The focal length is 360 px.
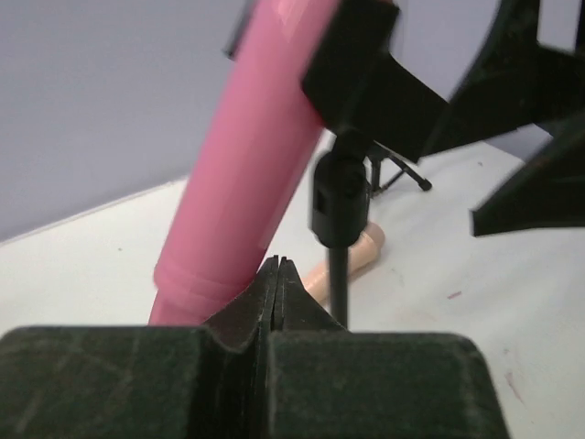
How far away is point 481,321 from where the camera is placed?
382mm

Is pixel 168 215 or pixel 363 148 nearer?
pixel 363 148

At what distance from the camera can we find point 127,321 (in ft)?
1.411

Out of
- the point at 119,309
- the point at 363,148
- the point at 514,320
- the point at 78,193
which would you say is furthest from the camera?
the point at 78,193

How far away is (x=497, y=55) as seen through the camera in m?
0.209

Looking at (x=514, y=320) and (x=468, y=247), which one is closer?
(x=514, y=320)

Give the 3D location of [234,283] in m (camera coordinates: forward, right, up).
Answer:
(0.110, -0.018, -0.020)

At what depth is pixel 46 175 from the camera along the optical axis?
0.566 m

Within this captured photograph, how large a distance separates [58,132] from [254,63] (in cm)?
57.4

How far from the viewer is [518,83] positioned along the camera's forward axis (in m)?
0.219

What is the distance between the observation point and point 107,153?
1.951 ft

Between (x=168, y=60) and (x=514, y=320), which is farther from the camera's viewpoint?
(x=168, y=60)

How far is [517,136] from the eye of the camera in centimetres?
63.0

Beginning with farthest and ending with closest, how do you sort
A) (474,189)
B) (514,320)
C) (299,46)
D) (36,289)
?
(474,189) > (36,289) > (514,320) > (299,46)

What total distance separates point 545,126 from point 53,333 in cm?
27.1

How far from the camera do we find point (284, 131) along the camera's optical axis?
0.325 ft

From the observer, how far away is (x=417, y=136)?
5.31 inches

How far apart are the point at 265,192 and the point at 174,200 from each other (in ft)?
1.801

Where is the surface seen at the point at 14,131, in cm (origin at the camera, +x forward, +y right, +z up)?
(51.6, -40.1, 12.7)

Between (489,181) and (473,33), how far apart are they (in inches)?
11.29

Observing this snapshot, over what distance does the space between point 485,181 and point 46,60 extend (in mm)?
670

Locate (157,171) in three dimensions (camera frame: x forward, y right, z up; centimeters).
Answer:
(65.4, -24.7, 8.7)

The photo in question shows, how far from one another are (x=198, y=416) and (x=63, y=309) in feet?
1.666
